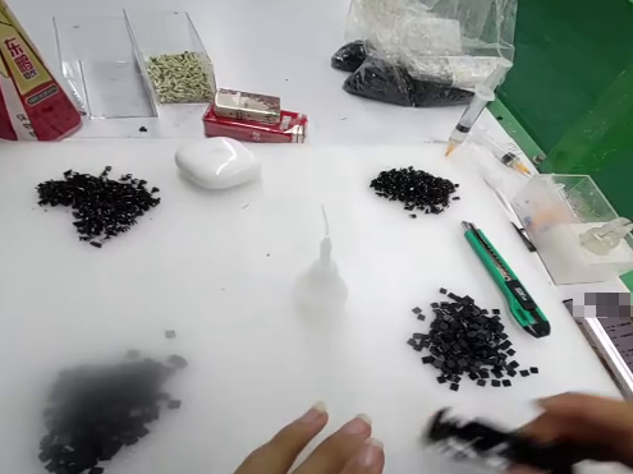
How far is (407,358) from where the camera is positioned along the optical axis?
9.59 inches

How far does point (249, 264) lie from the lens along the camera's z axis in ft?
0.954

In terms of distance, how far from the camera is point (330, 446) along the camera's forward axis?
0.159m

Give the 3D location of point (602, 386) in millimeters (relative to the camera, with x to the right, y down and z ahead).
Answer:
(199, 137, 233)

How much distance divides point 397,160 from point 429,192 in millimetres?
62

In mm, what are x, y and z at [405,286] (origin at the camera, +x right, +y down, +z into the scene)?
(66, 49, 284)

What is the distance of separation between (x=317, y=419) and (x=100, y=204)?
0.817ft

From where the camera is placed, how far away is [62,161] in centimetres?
34.9

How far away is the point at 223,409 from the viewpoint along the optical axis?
219 mm

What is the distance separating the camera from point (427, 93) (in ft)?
1.585

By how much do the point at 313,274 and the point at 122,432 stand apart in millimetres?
145

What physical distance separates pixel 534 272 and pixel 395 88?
319 mm

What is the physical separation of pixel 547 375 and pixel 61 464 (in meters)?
0.286

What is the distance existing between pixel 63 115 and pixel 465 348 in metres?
0.405

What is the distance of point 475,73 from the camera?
47.9 centimetres

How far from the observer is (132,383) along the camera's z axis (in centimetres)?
22.7

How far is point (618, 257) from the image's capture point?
29.5 cm

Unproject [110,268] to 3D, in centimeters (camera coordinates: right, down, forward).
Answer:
(-13.2, 2.9, 28.3)
